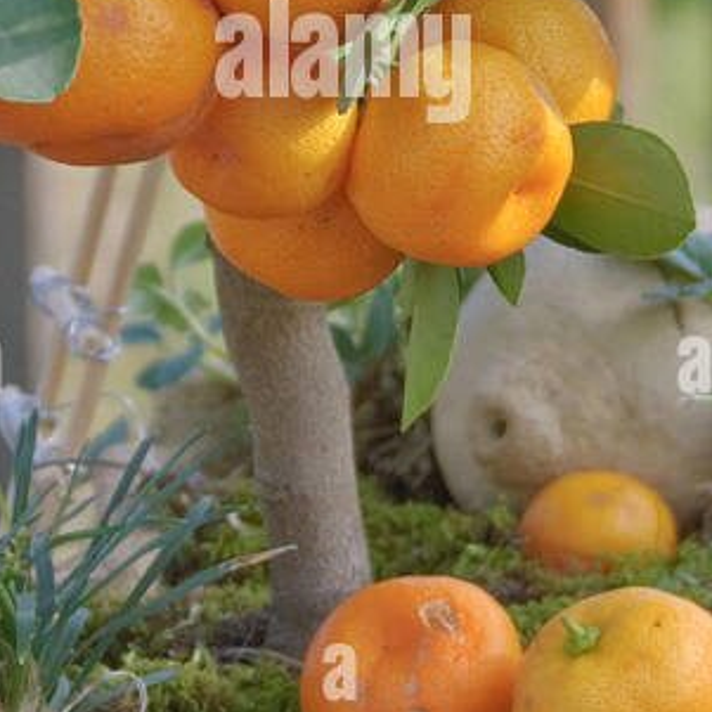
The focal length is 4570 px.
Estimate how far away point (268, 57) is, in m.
0.842
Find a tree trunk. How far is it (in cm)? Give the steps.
Pixel: (299, 450)
Edges: (223, 254), (306, 649)
Span in pixels = sqrt((306 - 223)^2 + (649 - 254)^2) = 404 px
Actual span: about 8.8 cm
Distance from the camera = focal length * actual span / span in pixels = 4570 * 8.8 / 404 = 99.5 cm
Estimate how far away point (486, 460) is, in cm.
108.5
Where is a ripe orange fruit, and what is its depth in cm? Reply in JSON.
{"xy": [117, 57], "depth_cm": 79.7}
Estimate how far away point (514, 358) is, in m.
1.078
